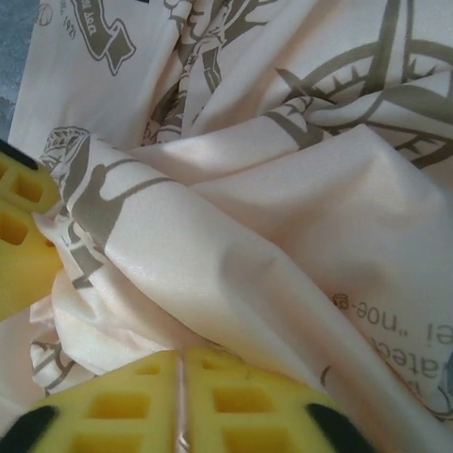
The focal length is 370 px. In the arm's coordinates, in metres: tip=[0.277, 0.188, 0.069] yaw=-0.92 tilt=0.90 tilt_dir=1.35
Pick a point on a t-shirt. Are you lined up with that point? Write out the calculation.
T-shirt: pixel (299, 217)
Spot straight below the gripper: (258, 349)
Offset right in the image ≈ 0.029 m
Offset up in the image ≈ 0.036 m
Image right, in the arm's axes = (cos(yaw), sin(yaw)) = (cos(-0.92), sin(-0.92)) = (0.606, -0.796)
Image up, in the arm's axes = (-sin(yaw), cos(yaw)) = (0.796, 0.606)
Move = offset right * image right + offset up * image up = 0.029 * (0.606, -0.796) + 0.036 * (0.796, 0.606) = (0.046, -0.001) m
Target = tip + move = (0.277, 0.188) + (0.046, -0.001) = (0.323, 0.187) m
Length of the move = sqrt(0.046^2 + (-0.001)^2) = 0.046 m
Lined up (within 0.02 m)? 0.046 >= 0.02, so no
